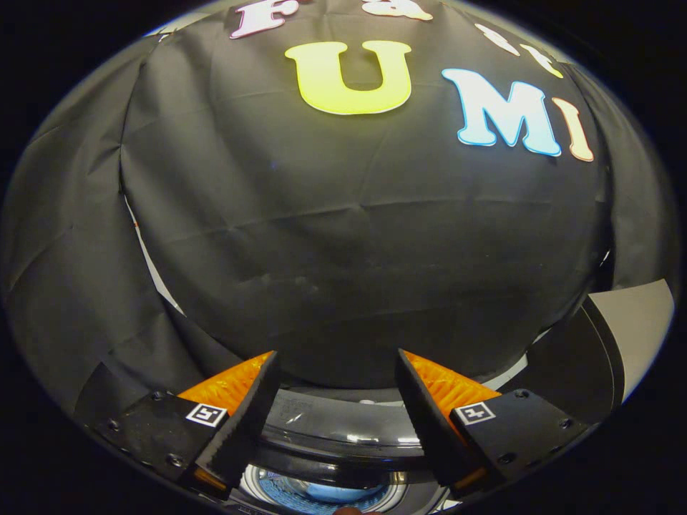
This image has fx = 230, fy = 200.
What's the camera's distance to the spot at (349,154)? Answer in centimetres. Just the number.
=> 47.4
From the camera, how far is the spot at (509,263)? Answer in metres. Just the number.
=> 0.553
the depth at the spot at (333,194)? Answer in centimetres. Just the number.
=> 50.9
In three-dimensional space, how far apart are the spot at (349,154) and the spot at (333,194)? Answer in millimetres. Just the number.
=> 113
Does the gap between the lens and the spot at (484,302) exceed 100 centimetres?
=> Nope.
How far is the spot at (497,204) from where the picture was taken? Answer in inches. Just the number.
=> 19.4
